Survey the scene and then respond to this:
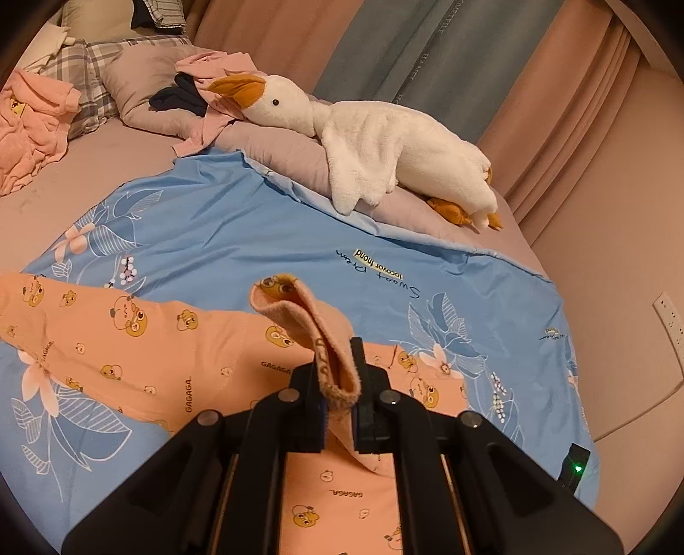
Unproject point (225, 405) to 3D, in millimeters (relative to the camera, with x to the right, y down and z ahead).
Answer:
(-110, 118, 209)

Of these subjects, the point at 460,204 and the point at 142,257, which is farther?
the point at 460,204

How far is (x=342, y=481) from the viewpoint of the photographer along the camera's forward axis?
0.200 metres

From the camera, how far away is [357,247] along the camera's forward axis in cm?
46.0

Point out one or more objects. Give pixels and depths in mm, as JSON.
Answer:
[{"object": "orange printed garment", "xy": [142, 363], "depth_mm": 192}]

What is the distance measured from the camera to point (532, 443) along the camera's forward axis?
1.025 ft

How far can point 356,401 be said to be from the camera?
0.076 metres

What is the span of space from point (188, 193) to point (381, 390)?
0.431 metres

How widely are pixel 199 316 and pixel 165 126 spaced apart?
0.537 meters

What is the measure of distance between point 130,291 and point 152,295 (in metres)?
0.030

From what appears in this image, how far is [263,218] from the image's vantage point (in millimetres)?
410

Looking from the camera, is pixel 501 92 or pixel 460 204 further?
pixel 501 92

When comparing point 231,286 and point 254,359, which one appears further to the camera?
point 231,286

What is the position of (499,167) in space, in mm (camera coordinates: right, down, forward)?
(815, -584, 1098)

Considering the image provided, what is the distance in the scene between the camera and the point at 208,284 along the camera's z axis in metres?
0.286

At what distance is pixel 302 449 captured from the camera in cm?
6.7

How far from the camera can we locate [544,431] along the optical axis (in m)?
0.339

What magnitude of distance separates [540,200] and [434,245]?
1225 mm
